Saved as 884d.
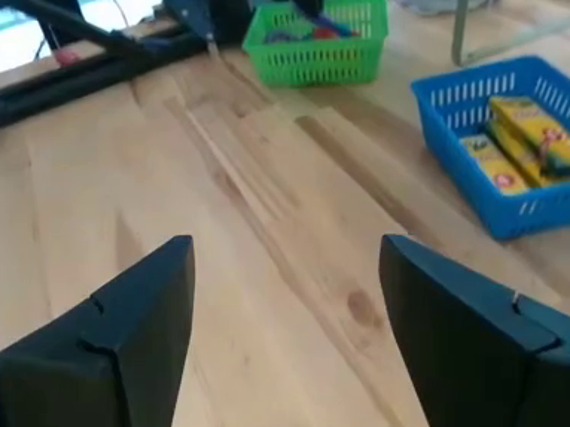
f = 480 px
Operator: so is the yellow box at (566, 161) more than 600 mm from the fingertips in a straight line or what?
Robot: no
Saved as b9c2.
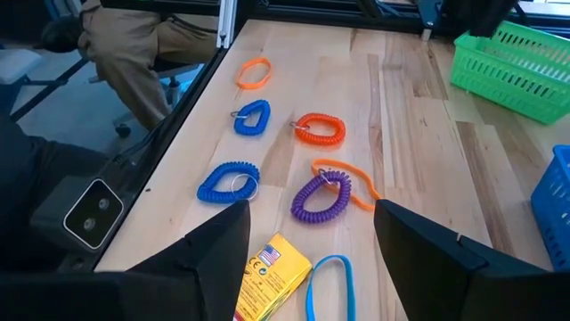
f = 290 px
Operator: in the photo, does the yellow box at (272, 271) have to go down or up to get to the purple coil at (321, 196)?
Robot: up
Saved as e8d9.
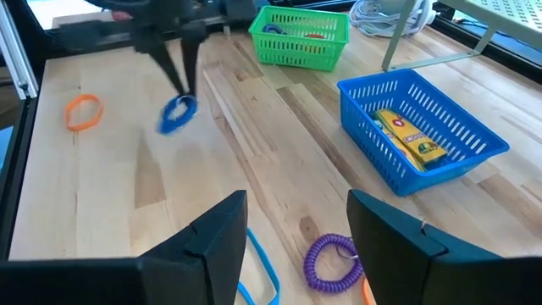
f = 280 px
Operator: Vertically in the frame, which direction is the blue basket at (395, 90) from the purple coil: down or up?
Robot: up
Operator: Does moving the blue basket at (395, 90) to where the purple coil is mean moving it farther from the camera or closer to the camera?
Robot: closer
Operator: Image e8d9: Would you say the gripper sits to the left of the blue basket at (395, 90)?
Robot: yes
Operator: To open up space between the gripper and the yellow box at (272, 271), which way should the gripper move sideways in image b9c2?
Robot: right
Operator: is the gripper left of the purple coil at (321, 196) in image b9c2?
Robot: yes
